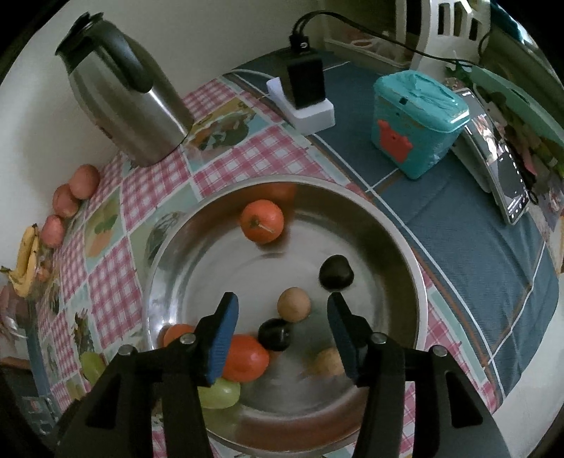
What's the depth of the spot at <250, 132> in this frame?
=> 0.251 metres
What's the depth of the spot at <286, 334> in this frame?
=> 0.153 metres
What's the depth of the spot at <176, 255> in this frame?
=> 0.190 metres
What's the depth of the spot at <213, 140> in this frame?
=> 0.262 metres
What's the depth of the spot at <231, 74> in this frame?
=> 0.330 metres
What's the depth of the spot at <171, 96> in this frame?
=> 0.233 metres
